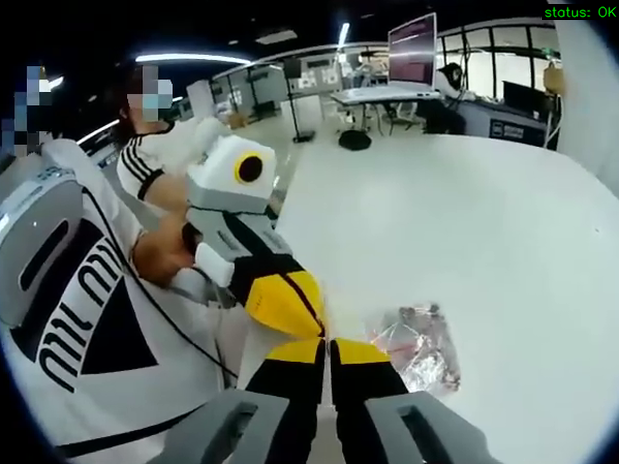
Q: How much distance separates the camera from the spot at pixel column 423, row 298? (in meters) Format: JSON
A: {"result_m": 0.171}
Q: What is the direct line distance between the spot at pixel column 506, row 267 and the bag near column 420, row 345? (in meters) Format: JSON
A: {"result_m": 0.140}
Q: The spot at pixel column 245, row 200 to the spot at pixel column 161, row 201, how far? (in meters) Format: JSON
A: {"result_m": 0.507}
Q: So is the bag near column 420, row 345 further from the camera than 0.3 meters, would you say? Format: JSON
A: {"result": false}
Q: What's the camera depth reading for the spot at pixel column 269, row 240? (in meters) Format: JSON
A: {"result_m": 0.184}
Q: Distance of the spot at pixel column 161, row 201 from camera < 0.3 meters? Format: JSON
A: {"result": false}
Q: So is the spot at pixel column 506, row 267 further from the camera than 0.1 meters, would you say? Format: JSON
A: {"result": true}
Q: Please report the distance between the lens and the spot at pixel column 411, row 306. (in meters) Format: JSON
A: {"result_m": 0.168}
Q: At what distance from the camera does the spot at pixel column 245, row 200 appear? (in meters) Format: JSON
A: {"result_m": 0.193}
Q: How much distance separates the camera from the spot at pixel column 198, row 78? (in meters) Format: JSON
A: {"result_m": 4.218}
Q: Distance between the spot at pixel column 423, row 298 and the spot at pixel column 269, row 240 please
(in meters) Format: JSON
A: {"result_m": 0.145}
